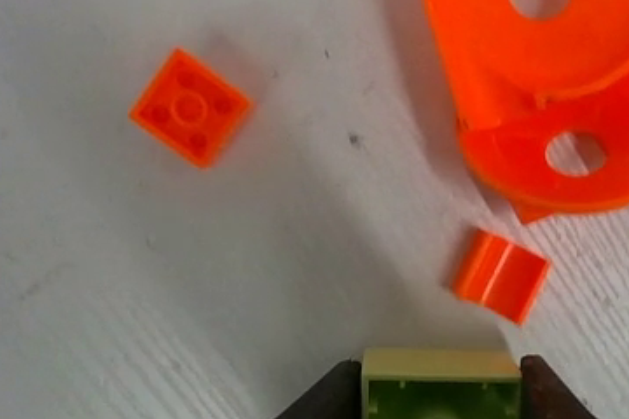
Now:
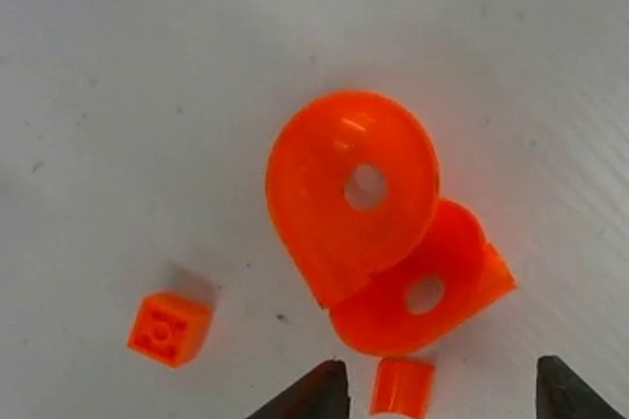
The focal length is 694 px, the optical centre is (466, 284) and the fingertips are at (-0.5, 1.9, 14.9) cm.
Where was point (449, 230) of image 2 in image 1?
out of view
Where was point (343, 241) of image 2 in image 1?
[504, 49]
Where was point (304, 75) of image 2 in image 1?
out of view
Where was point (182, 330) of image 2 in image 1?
[223, 115]
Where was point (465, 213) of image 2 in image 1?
out of view
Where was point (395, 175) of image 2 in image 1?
out of view
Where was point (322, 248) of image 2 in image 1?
[478, 48]
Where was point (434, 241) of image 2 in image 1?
[621, 88]
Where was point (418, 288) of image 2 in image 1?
[571, 143]
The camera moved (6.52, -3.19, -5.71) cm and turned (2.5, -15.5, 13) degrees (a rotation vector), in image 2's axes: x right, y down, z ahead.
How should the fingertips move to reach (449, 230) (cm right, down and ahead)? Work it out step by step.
In image 1: out of view, so can't triangulate
Depth by eye ≈ 18.0 cm
Right of the camera = (x - centre x) · depth / focal length = (449 - 466) · 18.0 / 694 = -0.4 cm
Down from the camera = (y - centre y) · depth / focal length = (230 - 284) · 18.0 / 694 = -1.4 cm
From the fingertips = (right, down, depth) - fingertips = (-0.4, -1.4, 18.0) - (-0.5, 1.9, 14.9) = (0.1, -3.3, 3.1) cm
Between the fingers? no
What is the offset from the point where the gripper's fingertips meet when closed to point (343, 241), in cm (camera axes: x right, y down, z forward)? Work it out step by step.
In image 1: (504, 49)
Lens distortion: small
Without the rotation = (504, 49) rotated by (-2.5, 15.5, -13) degrees = (643, 49)
Disparity in x = 643 - 343 = 300 px
Pixels from centre = 643 - 466 = 177 px
Depth = (focal length · move right - pixels from centre · move ahead) / disparity = (694 · 6.52 - 177 · (-5.71)) / 300 = (4524.88 - (-1010.67)) / 300 = 5535.55 / 300 = 18.5 cm
Right of the camera = (x - centre x) · depth / focal length = (343 - 466) · 18.5 / 694 = -3.3 cm
Down from the camera = (y - centre y) · depth / focal length = (241 - 284) · 18.5 / 694 = -1.1 cm
From the fingertips = (right, down, depth) - fingertips = (-3.3, -1.1, 18.5) - (-0.5, 1.9, 14.9) = (-2.8, -3.0, 3.6) cm
Between the fingers? no
